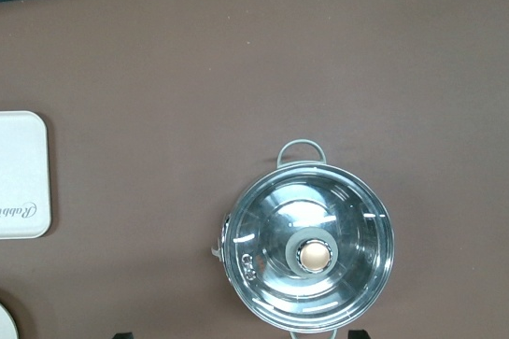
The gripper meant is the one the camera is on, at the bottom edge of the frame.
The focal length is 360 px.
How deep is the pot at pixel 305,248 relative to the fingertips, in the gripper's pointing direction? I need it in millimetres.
292 millimetres
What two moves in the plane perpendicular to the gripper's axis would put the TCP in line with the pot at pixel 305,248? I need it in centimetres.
6.4 centimetres right, 2.9 centimetres down
